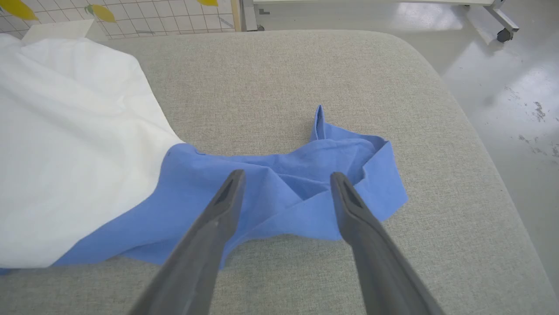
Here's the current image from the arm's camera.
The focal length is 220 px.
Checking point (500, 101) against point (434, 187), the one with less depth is point (434, 187).
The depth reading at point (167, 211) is eighteen centimetres.
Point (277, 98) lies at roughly twenty-five centimetres from the camera.
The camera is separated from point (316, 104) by twenty-five centimetres.
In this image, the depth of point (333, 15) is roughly eighty-nine centimetres.
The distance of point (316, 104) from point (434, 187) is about fifteen centimetres.
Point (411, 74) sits twenty-nine centimetres from the camera.
